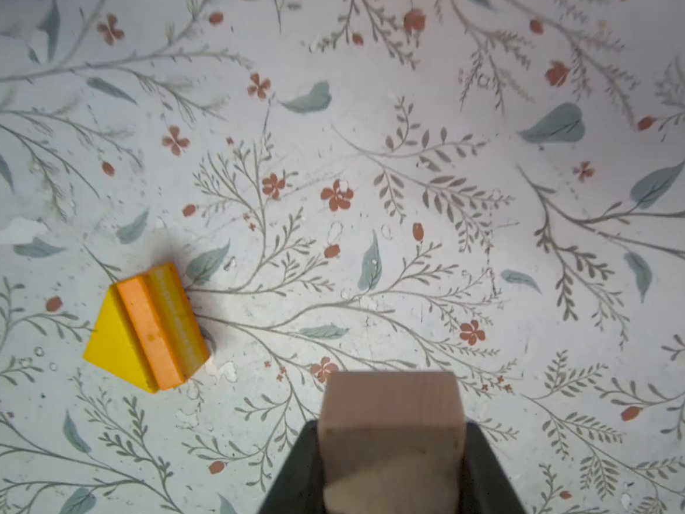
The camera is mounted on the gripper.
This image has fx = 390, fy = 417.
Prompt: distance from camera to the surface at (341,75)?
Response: Approximately 20.3 cm.

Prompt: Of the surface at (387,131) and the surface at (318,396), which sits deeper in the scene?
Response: The surface at (318,396).

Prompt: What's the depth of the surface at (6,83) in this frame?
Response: Approximately 23.5 cm.

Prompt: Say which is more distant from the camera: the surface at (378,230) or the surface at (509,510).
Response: The surface at (378,230).

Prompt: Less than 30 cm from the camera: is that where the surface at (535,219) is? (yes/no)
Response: Yes.

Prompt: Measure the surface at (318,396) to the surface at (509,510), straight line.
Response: Approximately 18.6 cm.

